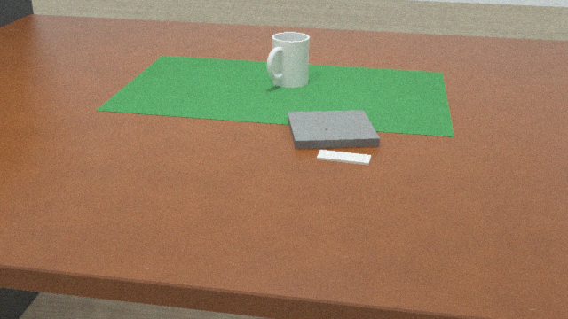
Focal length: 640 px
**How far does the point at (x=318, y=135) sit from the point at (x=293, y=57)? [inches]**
9.7

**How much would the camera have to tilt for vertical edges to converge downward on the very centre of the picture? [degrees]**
64

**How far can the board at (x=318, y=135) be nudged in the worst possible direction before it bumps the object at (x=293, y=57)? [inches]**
5.1

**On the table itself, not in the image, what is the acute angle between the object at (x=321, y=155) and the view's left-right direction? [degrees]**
14

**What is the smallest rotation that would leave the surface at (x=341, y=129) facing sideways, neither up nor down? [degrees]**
90

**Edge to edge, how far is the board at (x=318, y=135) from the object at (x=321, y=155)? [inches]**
0.5

